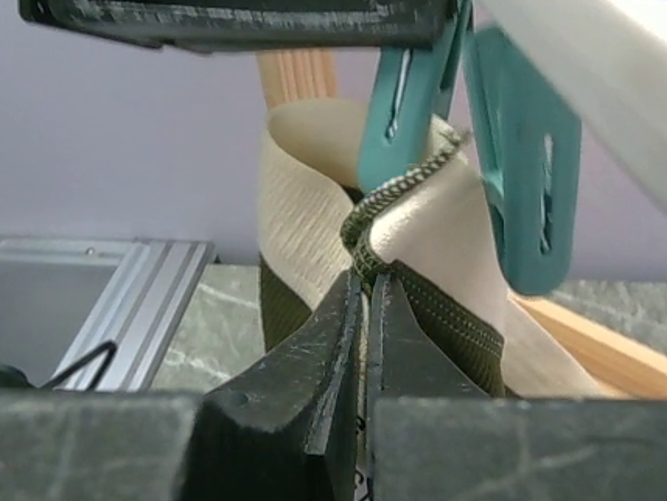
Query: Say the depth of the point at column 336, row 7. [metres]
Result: Roughly 0.132 metres.
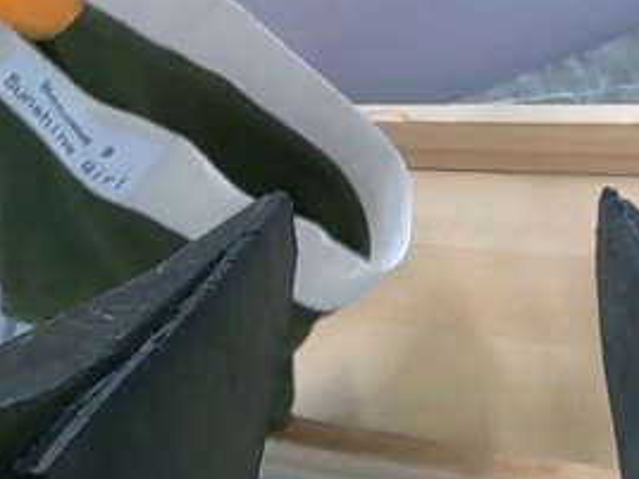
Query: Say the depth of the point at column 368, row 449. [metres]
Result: Roughly 0.459 metres.
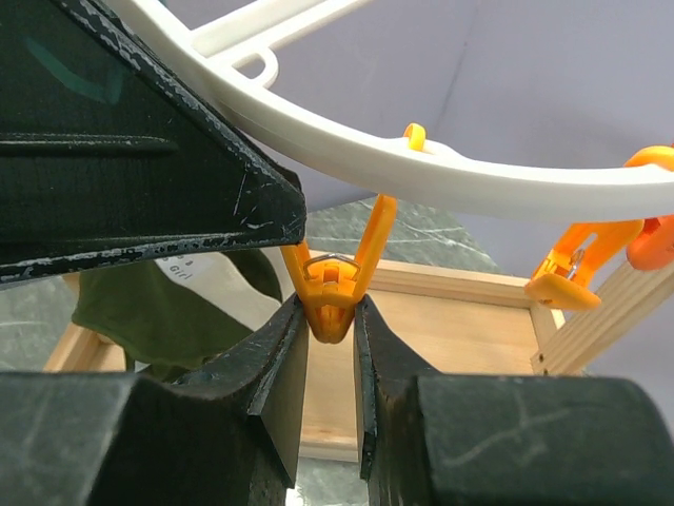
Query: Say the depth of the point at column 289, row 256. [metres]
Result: Roughly 0.122 metres.
